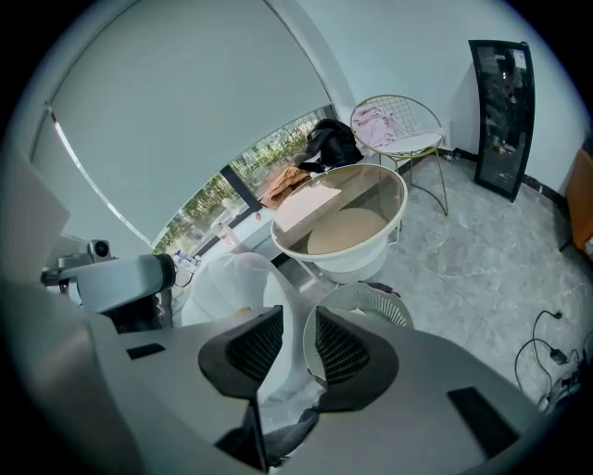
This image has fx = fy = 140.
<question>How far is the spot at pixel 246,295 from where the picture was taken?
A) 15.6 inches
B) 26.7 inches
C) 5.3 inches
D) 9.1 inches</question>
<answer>B)</answer>
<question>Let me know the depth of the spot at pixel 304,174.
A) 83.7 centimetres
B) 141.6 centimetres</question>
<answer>A)</answer>
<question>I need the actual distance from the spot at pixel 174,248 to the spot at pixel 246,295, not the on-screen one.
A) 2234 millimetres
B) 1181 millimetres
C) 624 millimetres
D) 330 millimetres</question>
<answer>B)</answer>
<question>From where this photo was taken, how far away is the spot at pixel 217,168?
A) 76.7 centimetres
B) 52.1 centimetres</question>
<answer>A)</answer>
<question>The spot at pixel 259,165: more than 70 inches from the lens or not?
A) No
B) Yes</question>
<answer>A)</answer>
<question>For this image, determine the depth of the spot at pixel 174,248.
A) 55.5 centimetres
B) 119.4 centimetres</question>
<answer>B)</answer>
